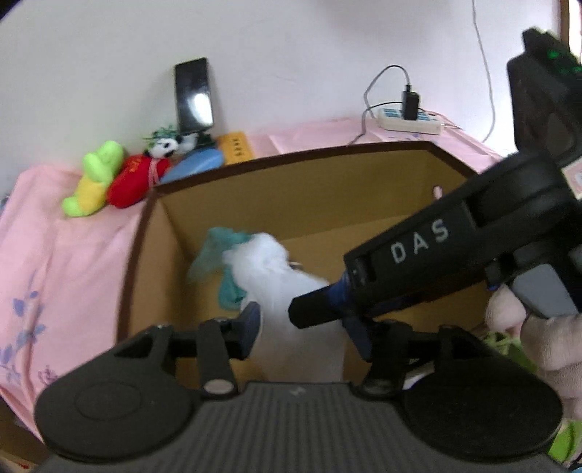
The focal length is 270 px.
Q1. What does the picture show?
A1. A black gripper reaches into an open box holding something white and teal, with small colourful items and a power strip on the pink cloth behind it.

Q2. Less than 23 inches between the lens and the open cardboard box seen at (x=327, y=160)? (Y/N)
A2. Y

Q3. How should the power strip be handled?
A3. Gently, without pulling its cords.

Q4. camera-to-power strip seen at (x=410, y=124) minus camera-to-teal plush seen at (x=215, y=251)?
A4. 12 inches

Q5. the depth at the red plush seen at (x=138, y=178)?
A5. 16 inches

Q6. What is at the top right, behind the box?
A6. It is a white power strip with a black plug in it.

